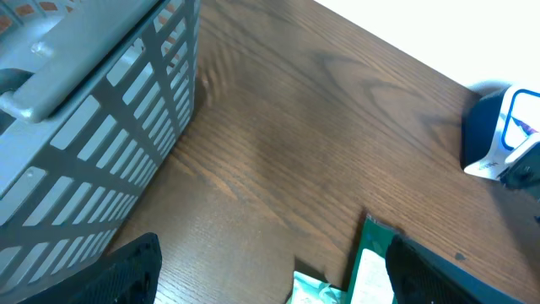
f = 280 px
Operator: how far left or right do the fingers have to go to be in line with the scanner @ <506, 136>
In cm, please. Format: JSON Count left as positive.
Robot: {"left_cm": -31.6}
